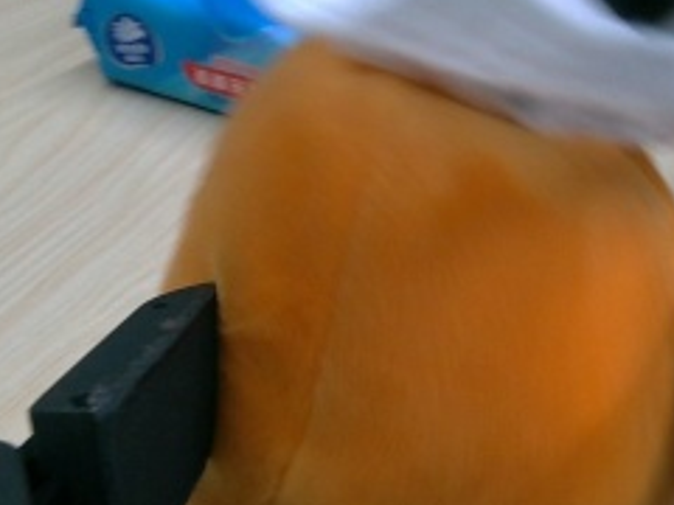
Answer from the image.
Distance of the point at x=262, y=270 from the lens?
Approximately 0.088 metres

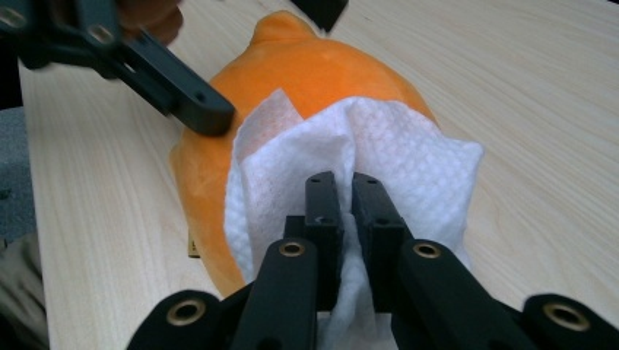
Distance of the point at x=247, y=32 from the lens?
Approximately 0.345 metres

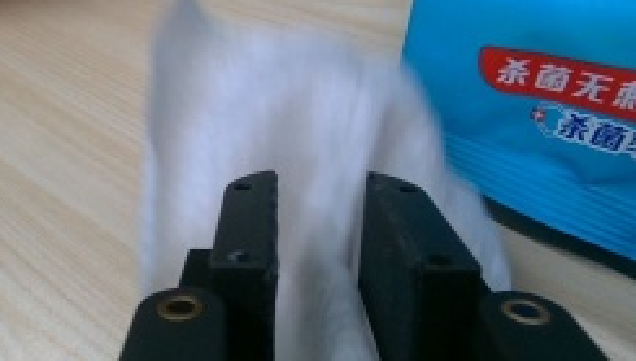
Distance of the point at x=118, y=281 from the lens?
Approximately 0.166 metres

